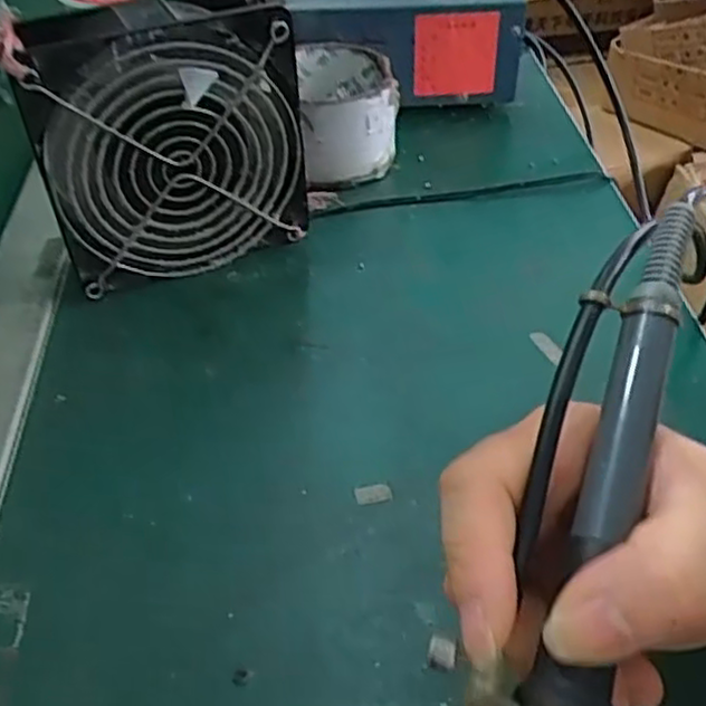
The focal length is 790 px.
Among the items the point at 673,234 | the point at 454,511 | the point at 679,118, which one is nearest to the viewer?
the point at 454,511

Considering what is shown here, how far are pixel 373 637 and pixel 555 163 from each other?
0.318 metres

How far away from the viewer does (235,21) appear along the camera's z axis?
1.126 ft

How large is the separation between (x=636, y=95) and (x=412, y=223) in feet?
2.004

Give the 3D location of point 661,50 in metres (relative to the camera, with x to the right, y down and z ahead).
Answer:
(0.334, -0.327, 0.861)

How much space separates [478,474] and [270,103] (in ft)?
0.780

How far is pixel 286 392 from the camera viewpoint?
34.3 centimetres

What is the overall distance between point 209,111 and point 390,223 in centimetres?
12.1

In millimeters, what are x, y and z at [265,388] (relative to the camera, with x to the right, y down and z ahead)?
(-38, 15, 346)

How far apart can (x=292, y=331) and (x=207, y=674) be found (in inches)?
6.49

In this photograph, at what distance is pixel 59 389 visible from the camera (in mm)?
345

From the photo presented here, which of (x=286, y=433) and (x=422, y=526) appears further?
(x=286, y=433)

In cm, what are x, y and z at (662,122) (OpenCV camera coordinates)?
(34.9, -26.0, 89.5)

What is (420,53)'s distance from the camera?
0.493 metres

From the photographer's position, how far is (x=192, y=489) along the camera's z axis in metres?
0.302

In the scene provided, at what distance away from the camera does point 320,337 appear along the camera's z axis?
1.198 feet

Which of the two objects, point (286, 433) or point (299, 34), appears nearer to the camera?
point (286, 433)

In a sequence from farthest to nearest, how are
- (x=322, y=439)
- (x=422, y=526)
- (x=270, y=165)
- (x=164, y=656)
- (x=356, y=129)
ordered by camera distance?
(x=356, y=129) → (x=270, y=165) → (x=322, y=439) → (x=422, y=526) → (x=164, y=656)

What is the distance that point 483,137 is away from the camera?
49.8 centimetres

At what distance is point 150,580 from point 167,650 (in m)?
0.028

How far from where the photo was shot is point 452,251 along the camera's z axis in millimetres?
418

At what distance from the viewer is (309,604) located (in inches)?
10.57

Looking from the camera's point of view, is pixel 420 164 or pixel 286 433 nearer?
pixel 286 433
